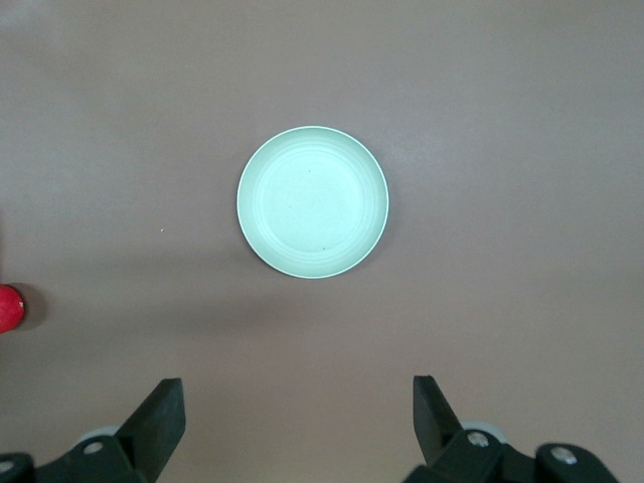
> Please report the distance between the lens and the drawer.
This photo doesn't show any drawer.
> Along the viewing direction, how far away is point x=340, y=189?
Somewhere near 59.6 cm.
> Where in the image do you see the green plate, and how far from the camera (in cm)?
x=313, y=201, 59.8 cm
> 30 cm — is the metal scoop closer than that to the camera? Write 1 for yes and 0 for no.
I can't spot any metal scoop.
